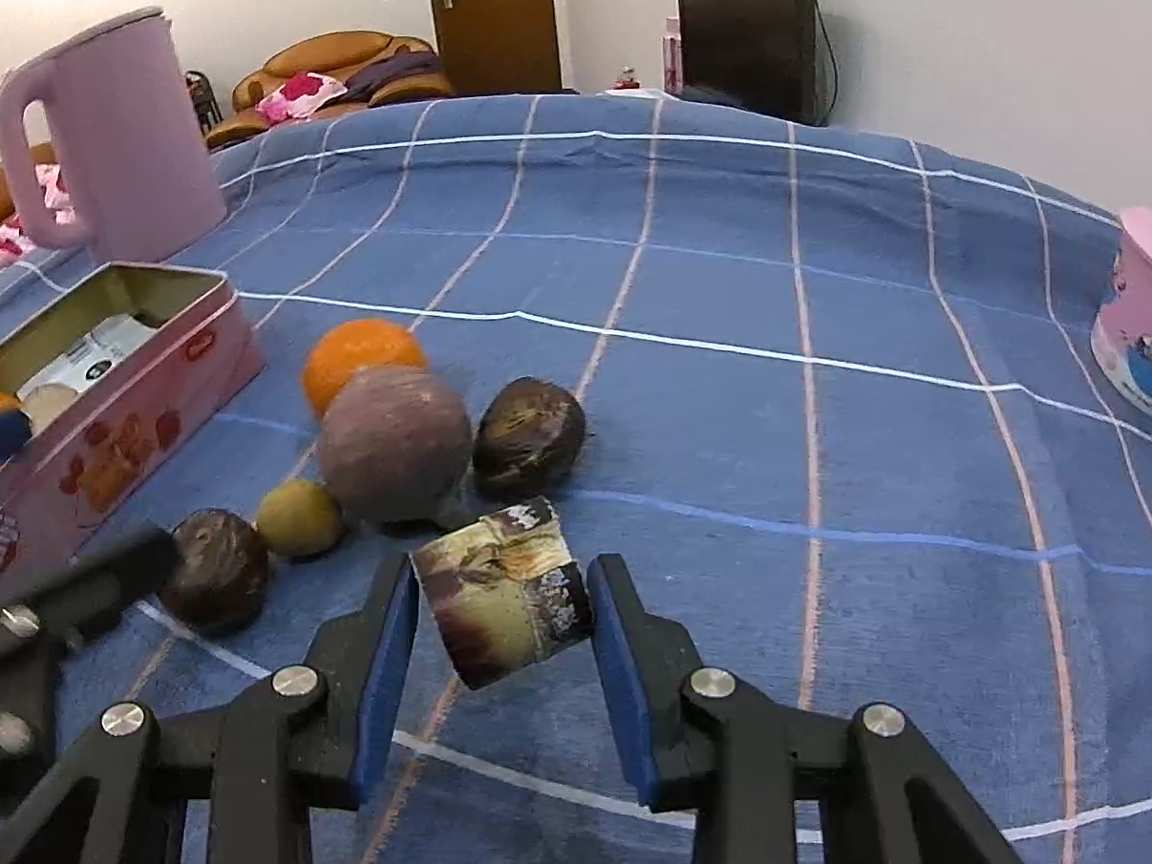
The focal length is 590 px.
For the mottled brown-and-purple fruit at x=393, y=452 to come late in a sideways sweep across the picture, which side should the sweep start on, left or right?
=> Right.
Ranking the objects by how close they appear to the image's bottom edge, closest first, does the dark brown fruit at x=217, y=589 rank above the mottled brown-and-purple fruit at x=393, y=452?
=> Yes.
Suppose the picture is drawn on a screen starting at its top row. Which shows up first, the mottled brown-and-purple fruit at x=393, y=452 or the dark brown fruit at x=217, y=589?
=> The mottled brown-and-purple fruit.
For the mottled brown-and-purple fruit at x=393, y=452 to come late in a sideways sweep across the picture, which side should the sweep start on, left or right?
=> Right.
